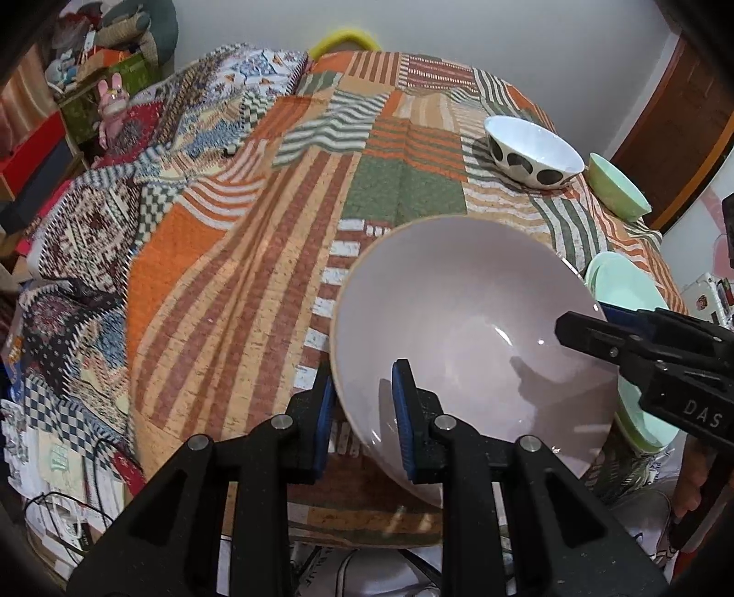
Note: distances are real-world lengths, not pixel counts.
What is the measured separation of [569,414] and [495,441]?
9.1cm

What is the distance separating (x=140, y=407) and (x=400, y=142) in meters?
0.35

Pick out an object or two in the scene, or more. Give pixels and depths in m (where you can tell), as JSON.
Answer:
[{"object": "large pale pink bowl", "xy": [459, 312], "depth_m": 0.165}, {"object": "small green bowl", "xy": [617, 186]}, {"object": "patchwork tablecloth", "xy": [230, 276], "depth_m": 0.199}]

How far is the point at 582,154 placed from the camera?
1.56 meters

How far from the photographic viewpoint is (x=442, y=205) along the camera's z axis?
0.784ft

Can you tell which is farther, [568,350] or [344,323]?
[568,350]

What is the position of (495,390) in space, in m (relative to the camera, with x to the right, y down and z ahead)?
(0.076, 0.056, 0.149)

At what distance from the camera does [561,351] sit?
14.2 centimetres

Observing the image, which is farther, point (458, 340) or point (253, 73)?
point (253, 73)

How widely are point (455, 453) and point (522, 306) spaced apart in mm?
126

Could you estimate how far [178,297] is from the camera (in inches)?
6.77

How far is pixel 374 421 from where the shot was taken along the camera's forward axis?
0.11 metres

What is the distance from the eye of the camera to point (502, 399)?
14.6cm

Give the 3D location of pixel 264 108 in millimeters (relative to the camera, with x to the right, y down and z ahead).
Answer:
(-192, -347, 409)

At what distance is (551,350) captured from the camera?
0.481ft

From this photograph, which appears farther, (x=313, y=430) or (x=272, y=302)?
(x=272, y=302)

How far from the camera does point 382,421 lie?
0.11m

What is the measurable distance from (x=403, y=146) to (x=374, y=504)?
12.67 inches
